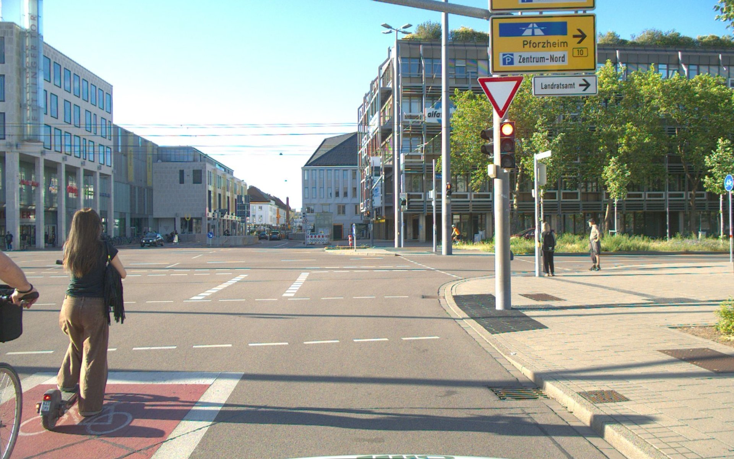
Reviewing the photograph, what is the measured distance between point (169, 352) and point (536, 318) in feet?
18.8

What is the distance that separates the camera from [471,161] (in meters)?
61.3

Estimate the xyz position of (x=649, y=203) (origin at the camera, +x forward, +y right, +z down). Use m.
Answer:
(69.30, 31.08, -2.36)

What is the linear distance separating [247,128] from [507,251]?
15.3 meters

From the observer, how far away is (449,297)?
43.8 feet

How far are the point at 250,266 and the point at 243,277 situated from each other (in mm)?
4994

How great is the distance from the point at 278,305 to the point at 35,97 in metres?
60.3

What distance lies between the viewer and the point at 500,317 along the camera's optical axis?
10.4 metres

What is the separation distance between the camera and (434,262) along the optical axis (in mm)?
24597

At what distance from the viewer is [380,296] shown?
13.3 meters

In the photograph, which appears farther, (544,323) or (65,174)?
(65,174)

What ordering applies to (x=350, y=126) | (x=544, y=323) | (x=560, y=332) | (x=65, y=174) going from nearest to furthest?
(x=560, y=332), (x=544, y=323), (x=350, y=126), (x=65, y=174)

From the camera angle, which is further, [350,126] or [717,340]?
[350,126]

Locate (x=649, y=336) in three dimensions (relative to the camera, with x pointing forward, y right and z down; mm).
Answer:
(8094, 3622, 1380)

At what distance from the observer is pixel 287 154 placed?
37046mm

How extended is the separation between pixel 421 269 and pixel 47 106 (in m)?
60.4

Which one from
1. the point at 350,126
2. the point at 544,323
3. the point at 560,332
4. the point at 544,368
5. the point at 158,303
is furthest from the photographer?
the point at 350,126

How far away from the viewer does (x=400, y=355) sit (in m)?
7.36

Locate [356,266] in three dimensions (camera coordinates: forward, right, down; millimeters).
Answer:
(22928, -615, 1427)

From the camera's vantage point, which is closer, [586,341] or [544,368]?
[544,368]

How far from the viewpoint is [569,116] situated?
5897 cm

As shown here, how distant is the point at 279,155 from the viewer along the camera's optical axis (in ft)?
121

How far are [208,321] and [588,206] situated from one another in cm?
6434
